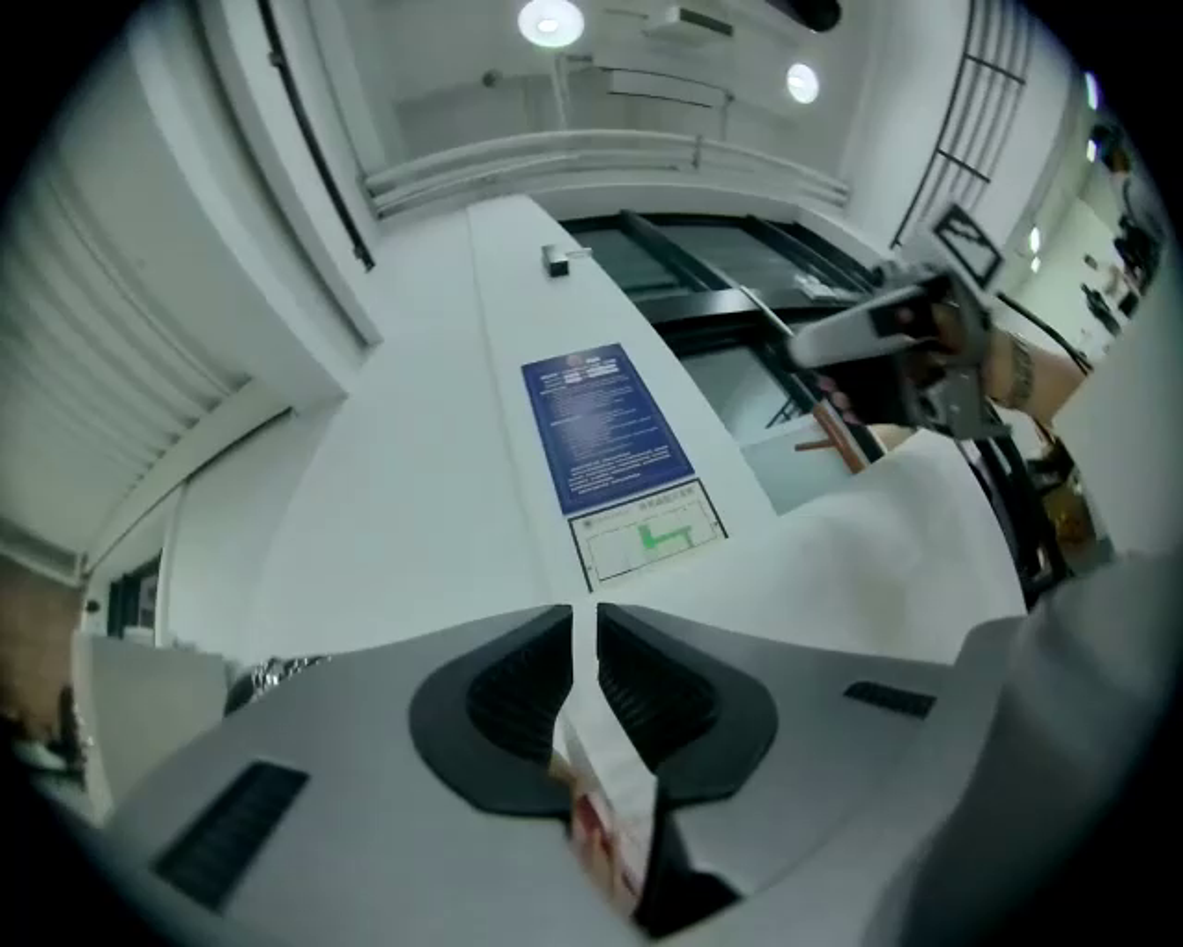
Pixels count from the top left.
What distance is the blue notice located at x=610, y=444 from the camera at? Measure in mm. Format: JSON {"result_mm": 633}
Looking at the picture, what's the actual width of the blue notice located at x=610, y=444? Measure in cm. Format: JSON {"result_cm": 29}
